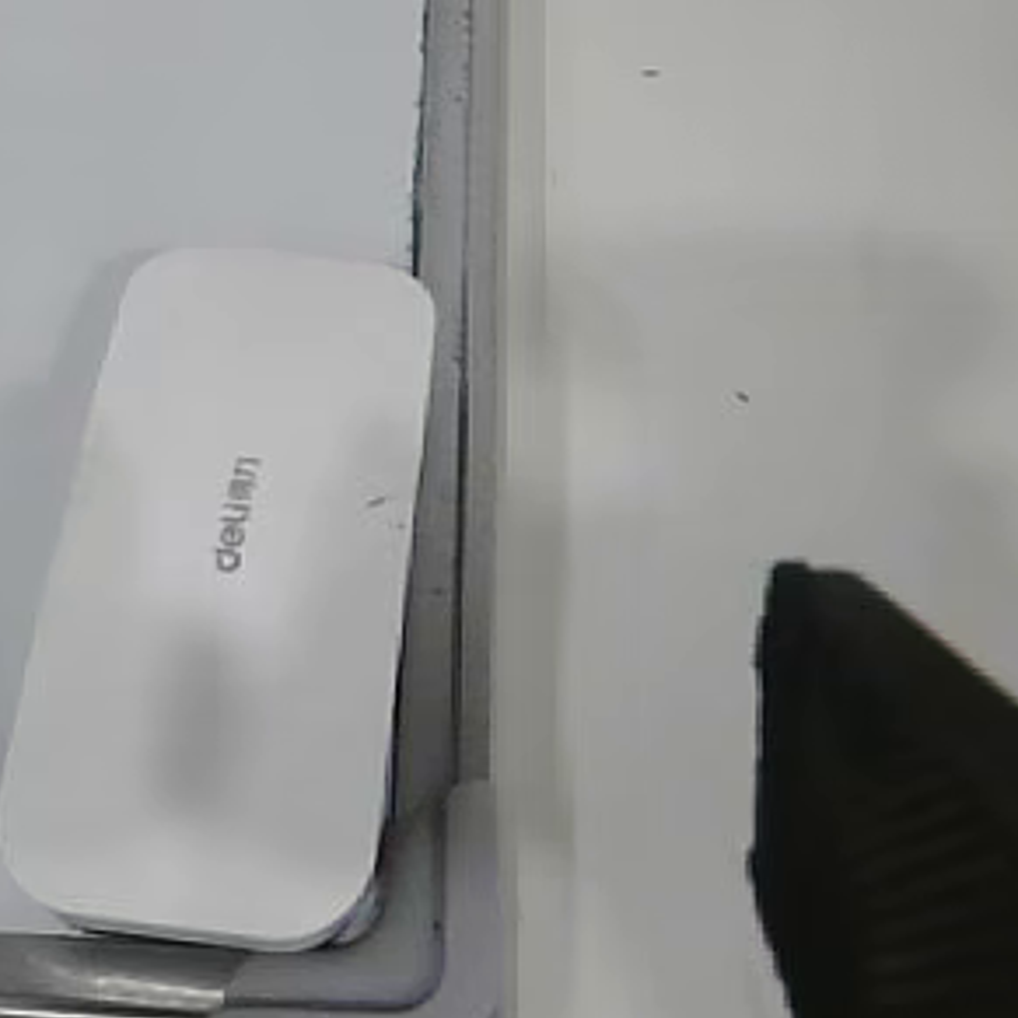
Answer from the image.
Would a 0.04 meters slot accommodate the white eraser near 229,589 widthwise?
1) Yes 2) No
2) No
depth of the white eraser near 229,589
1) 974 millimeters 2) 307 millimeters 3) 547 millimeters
2) 307 millimeters
